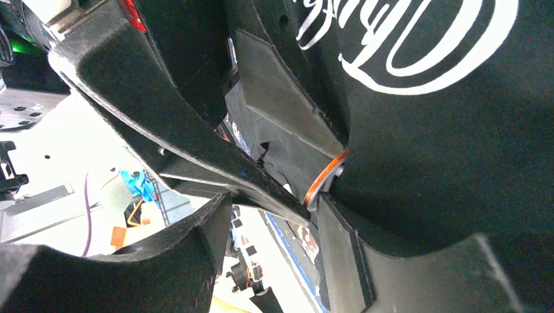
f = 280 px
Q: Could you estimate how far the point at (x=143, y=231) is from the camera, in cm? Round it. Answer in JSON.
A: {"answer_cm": 270}
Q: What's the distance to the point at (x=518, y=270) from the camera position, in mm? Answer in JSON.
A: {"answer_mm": 32}
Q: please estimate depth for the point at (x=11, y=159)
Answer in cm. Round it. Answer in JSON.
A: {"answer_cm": 35}
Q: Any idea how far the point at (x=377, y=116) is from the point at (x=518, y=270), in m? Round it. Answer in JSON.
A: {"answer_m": 0.10}
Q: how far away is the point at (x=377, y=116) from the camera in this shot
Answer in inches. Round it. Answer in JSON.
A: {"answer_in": 5}
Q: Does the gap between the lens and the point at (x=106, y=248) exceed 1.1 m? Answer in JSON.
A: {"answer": true}
